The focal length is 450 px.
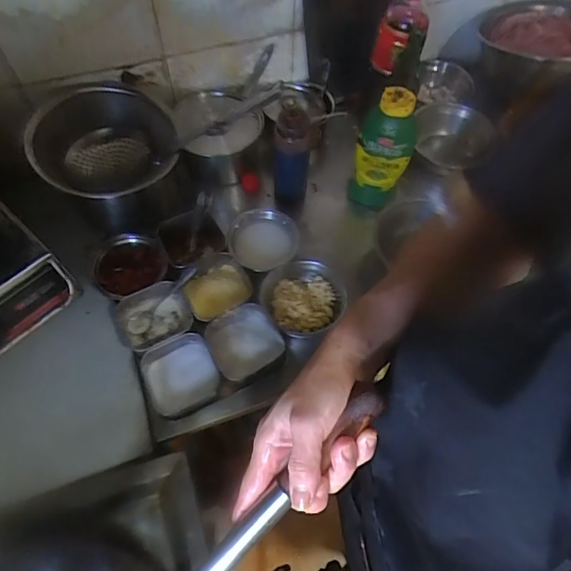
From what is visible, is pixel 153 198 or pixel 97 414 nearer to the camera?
pixel 97 414

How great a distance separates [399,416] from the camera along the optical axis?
369mm

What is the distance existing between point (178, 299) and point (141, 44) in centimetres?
51.2

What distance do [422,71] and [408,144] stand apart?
1.067 feet

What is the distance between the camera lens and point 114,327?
77.7 cm

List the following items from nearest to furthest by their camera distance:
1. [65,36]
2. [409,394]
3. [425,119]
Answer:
[409,394] < [65,36] < [425,119]

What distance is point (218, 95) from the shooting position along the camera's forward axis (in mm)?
939

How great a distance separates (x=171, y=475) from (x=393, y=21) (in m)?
0.838

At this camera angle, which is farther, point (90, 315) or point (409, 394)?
point (90, 315)

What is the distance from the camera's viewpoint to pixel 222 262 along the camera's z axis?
815 millimetres

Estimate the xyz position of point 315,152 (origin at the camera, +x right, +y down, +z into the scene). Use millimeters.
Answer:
(63, -284, 970)

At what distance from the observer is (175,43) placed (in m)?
1.021

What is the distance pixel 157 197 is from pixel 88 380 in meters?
0.371

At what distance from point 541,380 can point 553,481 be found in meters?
0.055

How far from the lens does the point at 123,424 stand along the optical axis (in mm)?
696

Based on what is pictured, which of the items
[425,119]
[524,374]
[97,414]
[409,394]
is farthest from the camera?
[425,119]

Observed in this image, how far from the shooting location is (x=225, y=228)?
3.160 ft

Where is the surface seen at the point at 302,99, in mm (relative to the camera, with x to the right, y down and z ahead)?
(36, -400, 972)

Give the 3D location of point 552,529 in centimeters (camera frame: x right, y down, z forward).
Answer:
(15.0, 13.7, 25.2)

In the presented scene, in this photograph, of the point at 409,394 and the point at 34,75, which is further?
the point at 34,75

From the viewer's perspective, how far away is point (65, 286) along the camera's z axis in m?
0.759

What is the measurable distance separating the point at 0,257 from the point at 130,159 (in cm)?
29.4

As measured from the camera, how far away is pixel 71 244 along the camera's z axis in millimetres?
970
